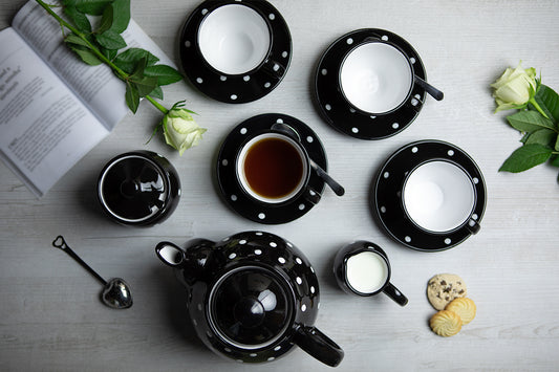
**Question:** the depth at the teapot lid at (251, 307)? No need to be exact. Don't use digits.
**Answer:** Six hundred thirty-eight millimetres.

**Question:** When you look at this picture and think about how far things are from the camera, which would you say is nearer, the black ceramic teapot at (252, 297) or the black saucer at (341, 105)?
**Answer:** The black ceramic teapot.

**Question:** is the empty white cup at (439, 196) thinner than 200 millimetres across
**Answer:** Yes.

**Question:** Judging by the image, how wide do you think the teapot lid at (251, 307) is? No need to be exact. Don't use digits.
**Answer:** Ninety-five millimetres.

**Question:** What depth does the camera see the cup of black tea at (274, 169) at? No need to be exact. Don't use digits.
**Answer:** Seven hundred seventy-six millimetres.

**Question:** What does the cup of black tea at (274, 169) measure across? No need to be exact. Don't use digits.
**Answer:** Ninety-two millimetres.

